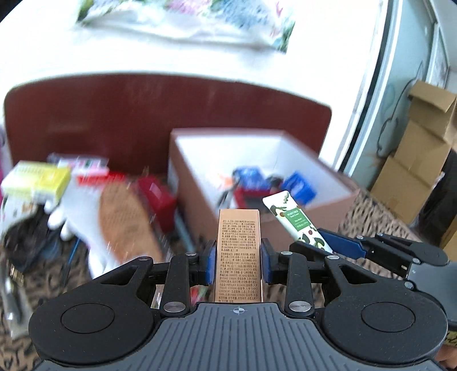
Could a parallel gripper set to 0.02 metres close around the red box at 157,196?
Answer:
no
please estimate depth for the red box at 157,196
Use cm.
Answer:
32.3 centimetres
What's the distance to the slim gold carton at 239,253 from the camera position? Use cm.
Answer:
13.5 centimetres
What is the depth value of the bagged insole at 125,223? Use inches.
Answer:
10.6 inches
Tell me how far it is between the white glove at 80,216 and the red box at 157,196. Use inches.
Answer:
5.1 inches
